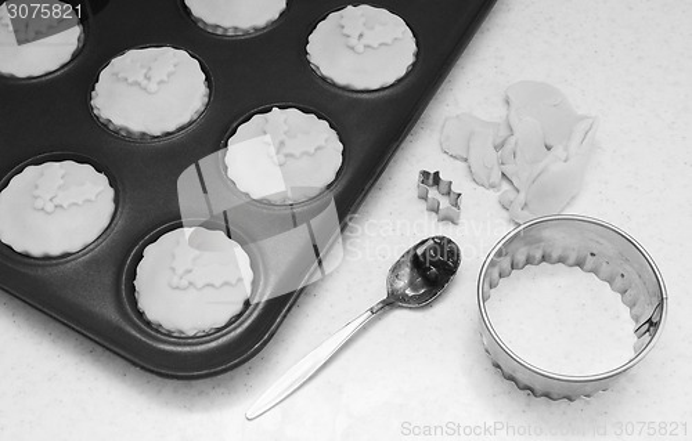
[INFO] the metal cookie cutter at (586, 256) distance from lens (meters): 0.635
[INFO] depth to the spoon handle at (312, 362) (meters): 0.619
[INFO] the spot at (436, 365) z distance from camera (meters): 0.625
[INFO] estimated depth of the spot at (2, 54) (meters): 0.704
